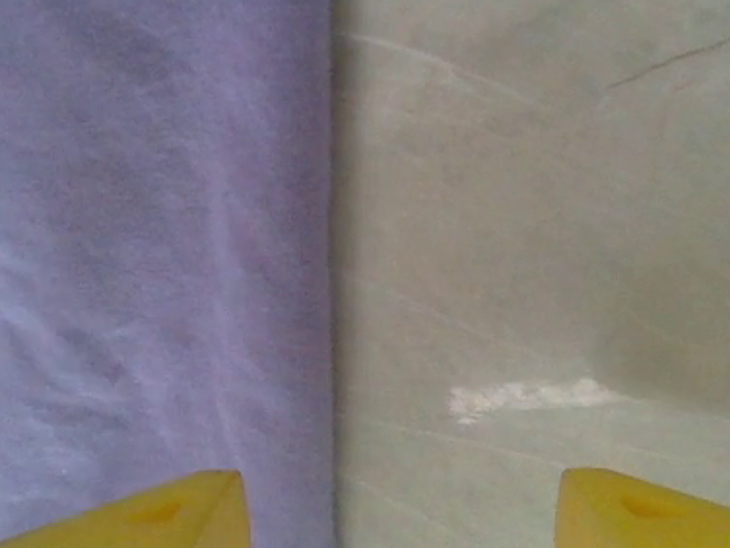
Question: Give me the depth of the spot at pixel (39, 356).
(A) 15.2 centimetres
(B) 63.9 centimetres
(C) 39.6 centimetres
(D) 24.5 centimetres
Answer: A

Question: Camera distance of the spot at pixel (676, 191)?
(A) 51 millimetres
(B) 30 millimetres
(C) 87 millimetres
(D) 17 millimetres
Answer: C

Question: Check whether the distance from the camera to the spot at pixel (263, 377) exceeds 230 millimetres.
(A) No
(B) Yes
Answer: A

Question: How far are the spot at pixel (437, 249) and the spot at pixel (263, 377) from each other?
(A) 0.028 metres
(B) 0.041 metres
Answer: B

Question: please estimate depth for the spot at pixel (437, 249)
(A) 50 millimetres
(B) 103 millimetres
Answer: B

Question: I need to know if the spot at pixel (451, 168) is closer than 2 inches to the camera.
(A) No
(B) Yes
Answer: A

